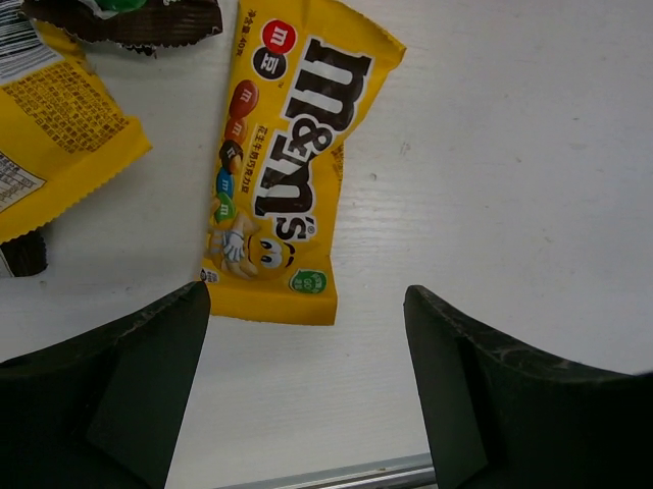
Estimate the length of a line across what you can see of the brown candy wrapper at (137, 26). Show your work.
Actual span ≈ 5.0 cm
Endpoints: (57, 26), (221, 26)
Apparent span = 221 - 57 = 164 px
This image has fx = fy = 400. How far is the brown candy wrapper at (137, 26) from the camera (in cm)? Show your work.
Depth = focal length * actual span / apparent span = 400 * 5.0 / 164 = 12.2 cm
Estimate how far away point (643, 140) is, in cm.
22.5
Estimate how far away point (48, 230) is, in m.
0.163
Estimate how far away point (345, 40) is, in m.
0.149
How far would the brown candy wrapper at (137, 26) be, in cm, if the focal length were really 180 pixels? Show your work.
Depth = focal length * actual span / apparent span = 180 * 5.0 / 164 = 5.5 cm
